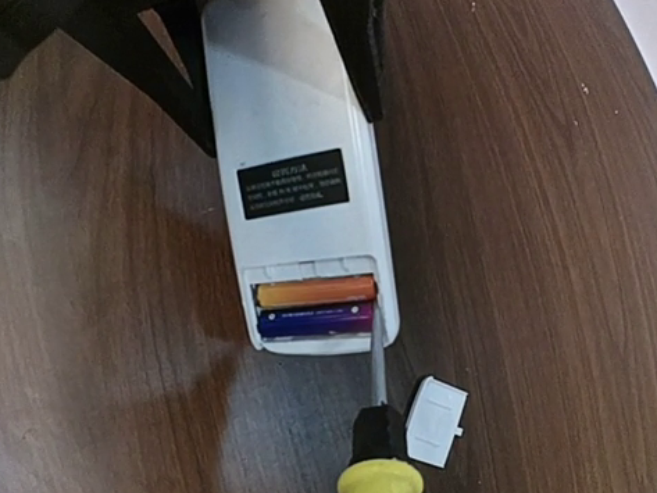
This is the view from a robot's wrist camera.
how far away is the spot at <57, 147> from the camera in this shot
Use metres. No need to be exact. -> 0.23 m.
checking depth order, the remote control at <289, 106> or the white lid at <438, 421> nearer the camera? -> The remote control.
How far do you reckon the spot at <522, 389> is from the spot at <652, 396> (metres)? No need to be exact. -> 0.16 m.
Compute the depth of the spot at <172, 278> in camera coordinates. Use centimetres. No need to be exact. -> 24 cm.
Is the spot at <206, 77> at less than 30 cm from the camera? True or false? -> True.
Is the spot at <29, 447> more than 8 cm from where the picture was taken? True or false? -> True.
